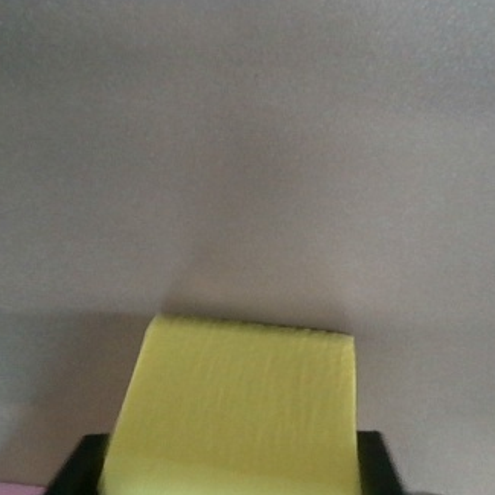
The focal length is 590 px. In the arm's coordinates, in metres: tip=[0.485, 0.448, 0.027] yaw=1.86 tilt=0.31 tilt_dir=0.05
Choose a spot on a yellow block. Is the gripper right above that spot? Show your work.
Yellow block: pixel (238, 408)
Where the gripper would land: (232, 456)
Gap right in the picture: about 0.003 m
Gap up in the picture: about 0.021 m
Picture right, in the arm's axes = (cos(yaw), sin(yaw)) = (cos(1.86), sin(1.86)) = (-0.285, 0.958)
Picture up, in the arm's axes = (-sin(yaw), cos(yaw)) = (-0.958, -0.285)
Move = gap right * picture right + gap up * picture up = 0.003 * (-0.285, 0.958) + 0.021 * (-0.958, -0.285) = (-0.021, -0.003) m
New position = tip + move = (0.485, 0.448) + (-0.021, -0.003) = (0.464, 0.445) m
Distance to move = sqrt((-0.021)^2 + (-0.003)^2) = 0.021 m
Lined up (within 0.02 m)? 0.021 >= 0.02, so no
